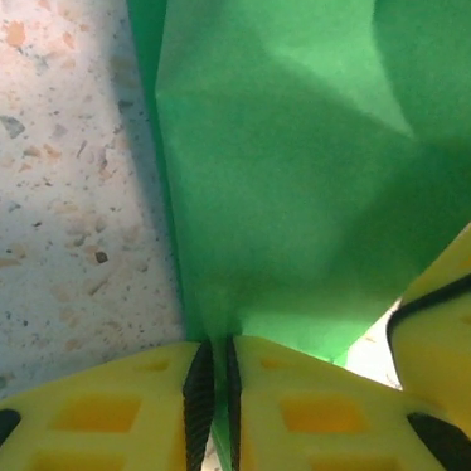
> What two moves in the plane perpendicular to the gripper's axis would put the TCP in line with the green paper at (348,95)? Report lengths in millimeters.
Go 25 mm to the right and 45 mm up.
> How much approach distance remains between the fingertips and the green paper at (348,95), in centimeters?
About 2.4 cm.
